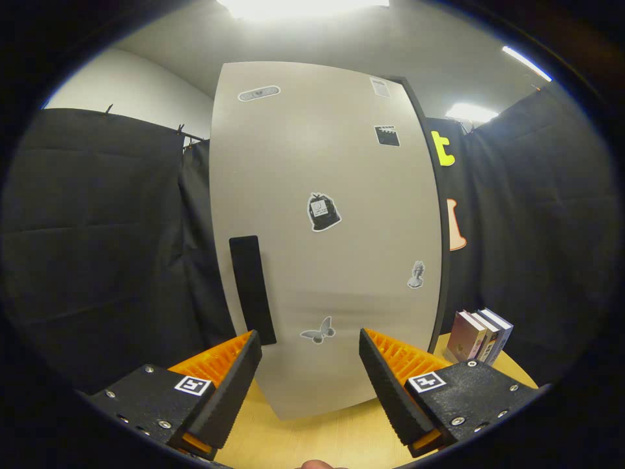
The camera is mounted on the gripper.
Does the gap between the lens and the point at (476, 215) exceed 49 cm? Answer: yep
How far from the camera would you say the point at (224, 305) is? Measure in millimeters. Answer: Roughly 893 mm from the viewpoint.
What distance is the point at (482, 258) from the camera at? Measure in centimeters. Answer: 85.9 cm from the camera.
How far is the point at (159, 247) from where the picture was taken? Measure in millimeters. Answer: The camera is 807 mm from the point at (159, 247).
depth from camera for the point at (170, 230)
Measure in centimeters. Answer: The depth is 87.3 cm.
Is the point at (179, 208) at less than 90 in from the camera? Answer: yep
